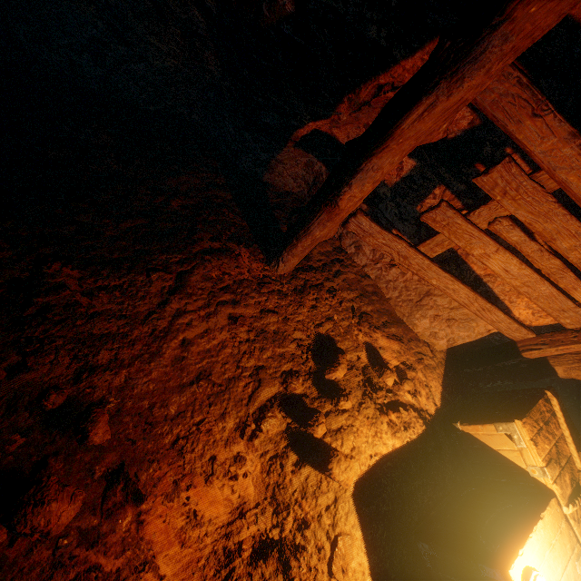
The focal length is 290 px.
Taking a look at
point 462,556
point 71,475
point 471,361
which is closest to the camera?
point 71,475

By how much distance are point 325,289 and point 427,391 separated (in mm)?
1787

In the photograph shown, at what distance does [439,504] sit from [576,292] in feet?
8.11

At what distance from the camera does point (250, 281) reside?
3.10m

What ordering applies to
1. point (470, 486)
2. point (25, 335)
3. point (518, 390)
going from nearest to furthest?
point (25, 335), point (470, 486), point (518, 390)

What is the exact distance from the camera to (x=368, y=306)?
3.78 m

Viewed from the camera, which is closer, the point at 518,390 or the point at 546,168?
the point at 546,168

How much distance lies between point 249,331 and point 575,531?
336 cm

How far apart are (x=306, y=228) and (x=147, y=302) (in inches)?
59.5

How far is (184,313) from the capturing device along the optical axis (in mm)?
2578

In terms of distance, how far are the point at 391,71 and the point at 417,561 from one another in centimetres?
414

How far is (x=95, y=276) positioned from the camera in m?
2.28

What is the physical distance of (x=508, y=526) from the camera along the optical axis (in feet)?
8.06

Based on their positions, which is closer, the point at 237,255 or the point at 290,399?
the point at 290,399

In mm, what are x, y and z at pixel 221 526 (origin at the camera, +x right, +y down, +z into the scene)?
(-525, 1782, 2197)

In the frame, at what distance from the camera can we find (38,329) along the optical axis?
201 centimetres

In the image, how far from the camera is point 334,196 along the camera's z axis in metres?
2.20

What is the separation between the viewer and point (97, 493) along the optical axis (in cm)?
189

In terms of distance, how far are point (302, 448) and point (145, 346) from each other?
5.34 feet

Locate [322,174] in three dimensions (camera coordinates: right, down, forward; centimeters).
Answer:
(39, -139, 350)

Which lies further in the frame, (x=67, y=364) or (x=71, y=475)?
(x=67, y=364)

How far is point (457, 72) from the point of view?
4.80 ft

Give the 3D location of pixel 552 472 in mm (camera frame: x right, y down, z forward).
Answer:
(2382, 1656, 2643)
